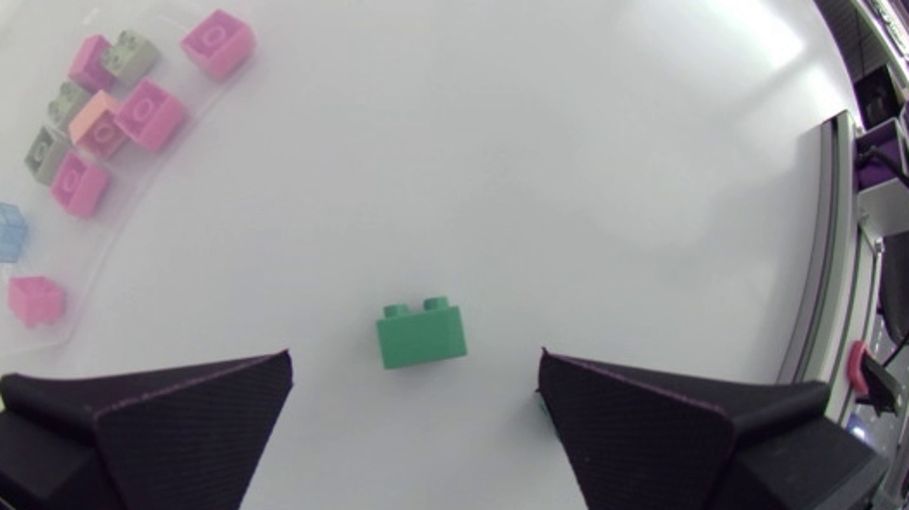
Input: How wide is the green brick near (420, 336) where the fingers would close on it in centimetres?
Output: About 1.9 centimetres
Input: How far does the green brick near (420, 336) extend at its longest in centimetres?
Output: About 3.1 centimetres
